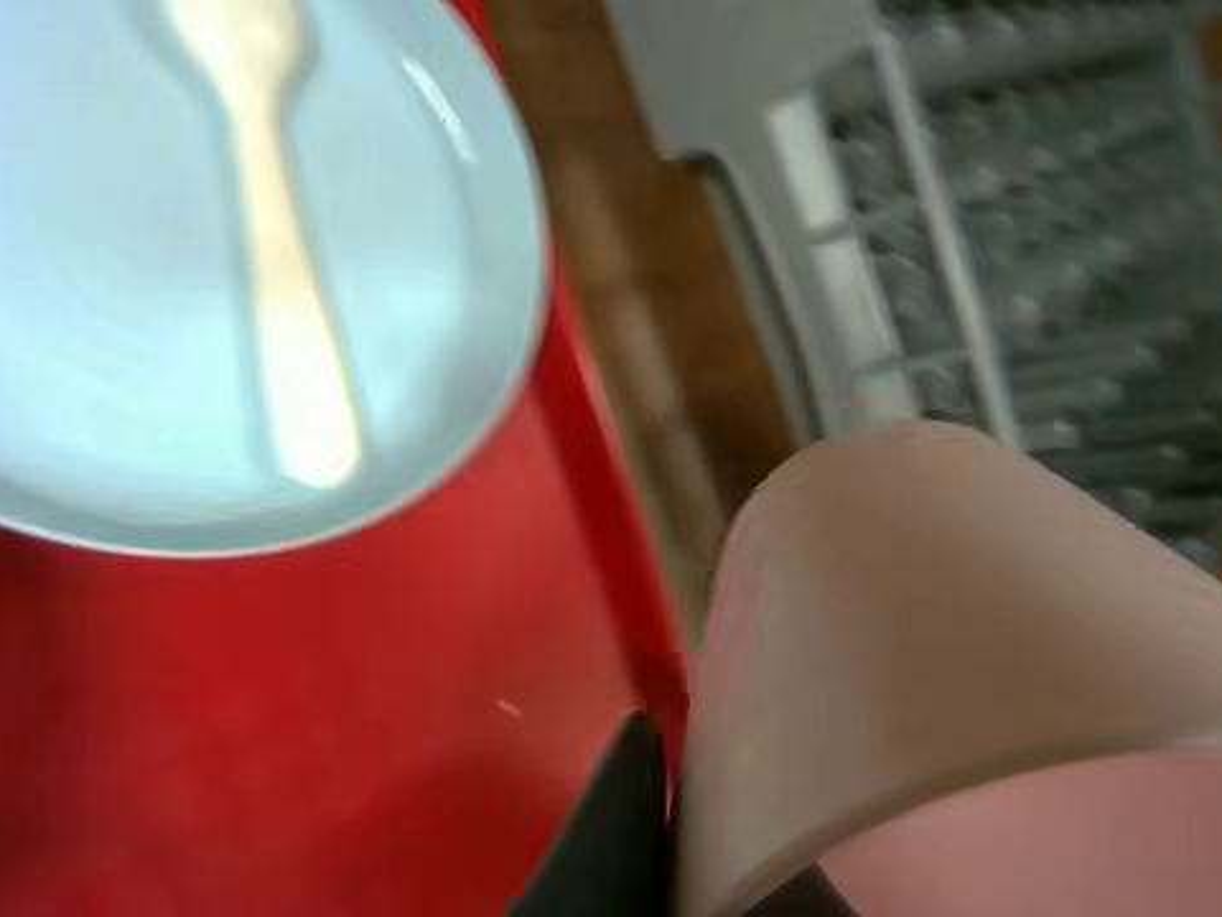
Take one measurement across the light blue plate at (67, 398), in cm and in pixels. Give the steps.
Physical size ≈ 12.2 cm
Edge pixels: (210, 92), (210, 554)
Size in pixels = 554 - 92 = 462 px
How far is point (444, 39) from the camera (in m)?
0.25
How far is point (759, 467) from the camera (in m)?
0.35
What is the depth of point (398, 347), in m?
0.24
